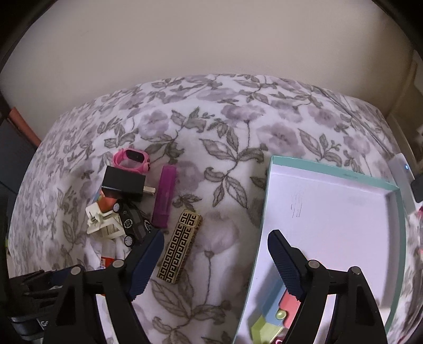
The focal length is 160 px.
Distance between the floral blanket at pixel (x=224, y=163) and the gold patterned case at pixel (x=179, y=247) please -> 0.114m
Let me know the depth of pixel (x=344, y=150). -> Somewhere near 0.193m.
Distance, pixel (x=210, y=128) to pixel (x=286, y=206)? -> Estimated: 0.155m.
The floral blanket at pixel (x=224, y=163) is how far from the camera? -> Close to 0.205m.
